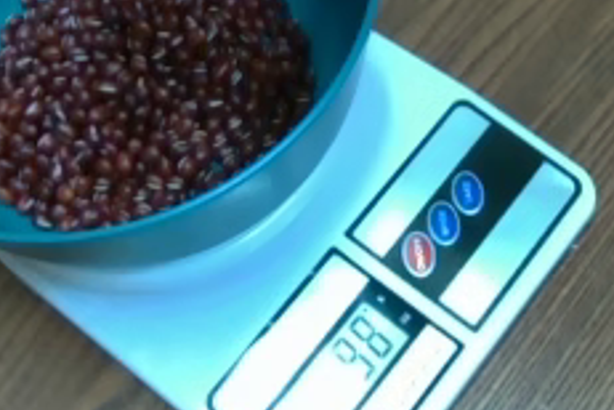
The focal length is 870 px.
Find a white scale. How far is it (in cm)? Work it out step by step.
Pixel: (314, 334)
Edges: (169, 401), (439, 75)
Size in pixels = sqrt((439 - 169)^2 + (401 - 75)^2) = 423 px
Real size: about 14.9 cm
Distance = focal length * real size / size in pixels = 870 * 14.9 / 423 = 30.6 cm
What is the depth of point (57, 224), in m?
0.276
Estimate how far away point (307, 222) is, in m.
0.298
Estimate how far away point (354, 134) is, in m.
0.310
